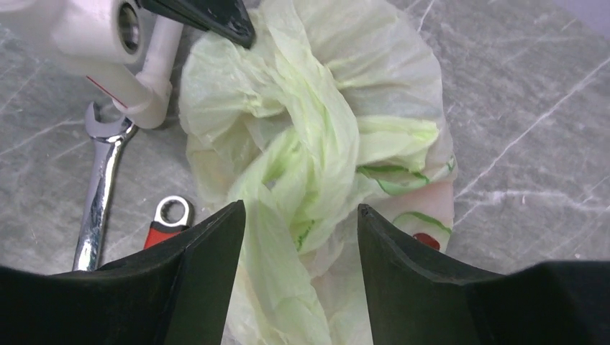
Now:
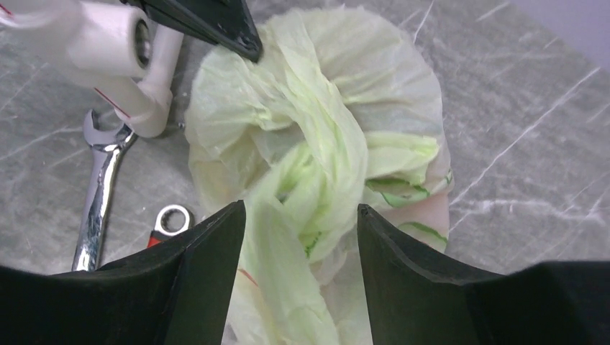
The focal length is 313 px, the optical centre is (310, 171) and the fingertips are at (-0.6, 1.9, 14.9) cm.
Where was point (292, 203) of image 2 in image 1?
[280, 190]
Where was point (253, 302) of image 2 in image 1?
[246, 293]
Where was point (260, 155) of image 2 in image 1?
[254, 144]
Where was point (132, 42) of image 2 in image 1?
[116, 26]
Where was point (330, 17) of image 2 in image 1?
out of view
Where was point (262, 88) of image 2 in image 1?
[253, 74]
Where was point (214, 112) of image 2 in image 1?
[204, 99]
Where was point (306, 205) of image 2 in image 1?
[294, 191]
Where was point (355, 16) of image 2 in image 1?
out of view
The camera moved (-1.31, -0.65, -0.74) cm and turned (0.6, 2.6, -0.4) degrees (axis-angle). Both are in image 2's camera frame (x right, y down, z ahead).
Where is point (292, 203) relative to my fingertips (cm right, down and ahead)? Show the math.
Same point in image 1: (280, 190)
Lens distortion: small
Without the rotation = (280, 190) rotated by (-0.6, -2.6, 0.4) degrees = (265, 193)
Shift in x = 265 - 292 = -27 px
Pixels from centre = 265 - 310 = -45 px
Depth = (focal length · move right - pixels from centre · move ahead) / shift = (313 · (-1.31) - (-45) · (-0.74)) / (-27) = (-410.03 - 33.3) / (-27) = -443.33 / (-27) = 16.4 cm
Right of the camera = (x - centre x) · depth / focal length = (292 - 310) · 16.4 / 313 = -0.9 cm
Down from the camera = (y - centre y) · depth / focal length = (203 - 171) · 16.4 / 313 = 1.7 cm
From the fingertips = (right, down, depth) - fingertips = (-0.9, 1.7, 16.4) - (-0.6, 1.9, 14.9) = (-0.3, -0.2, 1.5) cm
Between the fingers? maybe
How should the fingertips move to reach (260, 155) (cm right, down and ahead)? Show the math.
Same point in image 1: (254, 144)
Lens distortion: small
Without the rotation = (254, 144) rotated by (-0.6, -2.6, 0.4) degrees = (239, 147)
Shift in x = 239 - 260 = -21 px
Pixels from centre = 239 - 310 = -71 px
Depth = (focal length · move right - pixels from centre · move ahead) / shift = (313 · (-1.31) - (-71) · (-0.74)) / (-21) = (-410.03 - 52.54) / (-21) = -462.57 / (-21) = 22.0 cm
Right of the camera = (x - centre x) · depth / focal length = (260 - 310) · 22.0 / 313 = -3.5 cm
Down from the camera = (y - centre y) · depth / focal length = (155 - 171) · 22.0 / 313 = -1.1 cm
From the fingertips = (right, down, depth) - fingertips = (-3.5, -1.1, 22.0) - (-0.6, 1.9, 14.9) = (-2.9, -3.0, 7.1) cm
Between the fingers? no
